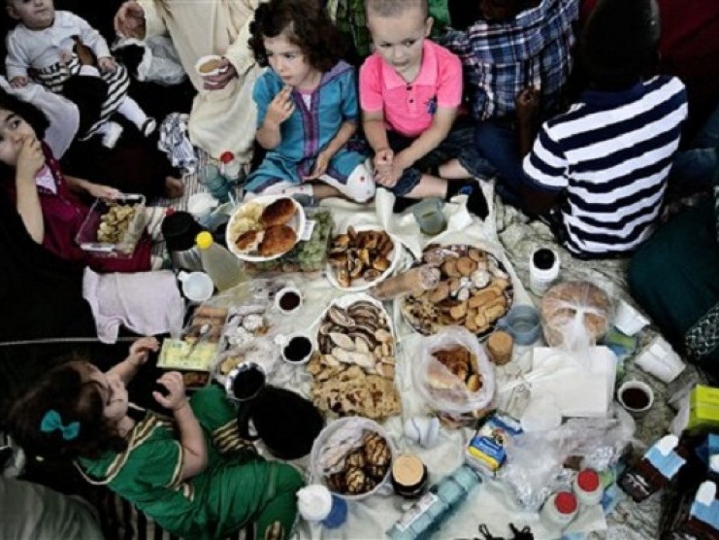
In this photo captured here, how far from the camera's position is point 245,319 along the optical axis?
6.73ft

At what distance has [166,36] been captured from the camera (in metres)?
2.74

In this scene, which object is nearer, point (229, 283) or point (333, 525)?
point (333, 525)

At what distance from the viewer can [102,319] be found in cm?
207

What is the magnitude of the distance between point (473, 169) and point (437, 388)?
809mm

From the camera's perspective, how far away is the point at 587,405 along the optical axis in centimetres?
172

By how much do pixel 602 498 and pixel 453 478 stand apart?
1.15 feet

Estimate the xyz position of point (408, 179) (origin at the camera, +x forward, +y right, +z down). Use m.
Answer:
(2.32, 0.16, -0.29)

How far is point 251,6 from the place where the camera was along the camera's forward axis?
2519 mm

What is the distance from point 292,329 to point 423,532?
686 mm

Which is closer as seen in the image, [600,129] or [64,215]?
[600,129]

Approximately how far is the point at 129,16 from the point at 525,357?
1905 millimetres

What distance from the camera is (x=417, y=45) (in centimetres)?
204

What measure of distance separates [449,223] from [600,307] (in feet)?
1.77

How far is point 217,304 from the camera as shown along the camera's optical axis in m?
2.14

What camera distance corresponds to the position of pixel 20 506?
1564 millimetres

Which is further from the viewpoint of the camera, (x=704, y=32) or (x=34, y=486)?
(x=704, y=32)

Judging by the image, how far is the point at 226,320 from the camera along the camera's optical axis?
6.76 ft

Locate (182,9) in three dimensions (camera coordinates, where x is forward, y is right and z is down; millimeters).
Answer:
(2495, -613, -905)

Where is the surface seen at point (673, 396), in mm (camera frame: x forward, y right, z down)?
(1827, 812, 327)

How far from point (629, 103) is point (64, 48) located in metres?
1.93
